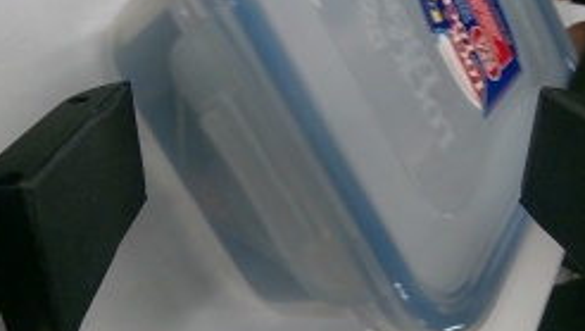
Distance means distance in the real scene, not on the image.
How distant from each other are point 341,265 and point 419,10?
0.174ft

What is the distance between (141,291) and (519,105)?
3.74 inches

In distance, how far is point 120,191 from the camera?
8.3 centimetres

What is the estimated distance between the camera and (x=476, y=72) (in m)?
0.110

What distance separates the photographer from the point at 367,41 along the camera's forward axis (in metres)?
0.088

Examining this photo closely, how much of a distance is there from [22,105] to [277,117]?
0.054 metres

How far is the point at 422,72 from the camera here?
0.097m

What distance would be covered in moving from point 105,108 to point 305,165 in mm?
31

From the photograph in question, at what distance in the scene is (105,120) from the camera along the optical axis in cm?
7.7

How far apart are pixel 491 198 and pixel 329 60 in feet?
0.156

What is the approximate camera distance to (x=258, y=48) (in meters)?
0.073

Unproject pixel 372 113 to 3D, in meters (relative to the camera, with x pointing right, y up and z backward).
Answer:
(0.013, 0.009, -0.086)

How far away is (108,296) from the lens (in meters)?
0.101

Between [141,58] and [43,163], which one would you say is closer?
[43,163]

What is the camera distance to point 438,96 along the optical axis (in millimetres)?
98

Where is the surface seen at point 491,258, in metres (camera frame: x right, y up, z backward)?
(0.038, -0.018, -0.100)

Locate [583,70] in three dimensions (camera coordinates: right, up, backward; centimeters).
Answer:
(7.5, 2.4, -12.9)

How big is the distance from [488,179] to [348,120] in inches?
1.59

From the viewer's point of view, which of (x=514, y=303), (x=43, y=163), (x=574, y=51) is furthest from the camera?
(x=514, y=303)

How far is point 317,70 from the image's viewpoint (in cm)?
8.0

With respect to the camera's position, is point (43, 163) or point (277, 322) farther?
point (277, 322)

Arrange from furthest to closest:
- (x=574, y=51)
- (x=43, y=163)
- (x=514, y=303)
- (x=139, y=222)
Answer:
1. (x=514, y=303)
2. (x=574, y=51)
3. (x=139, y=222)
4. (x=43, y=163)

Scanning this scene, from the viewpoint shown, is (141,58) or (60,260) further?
(141,58)
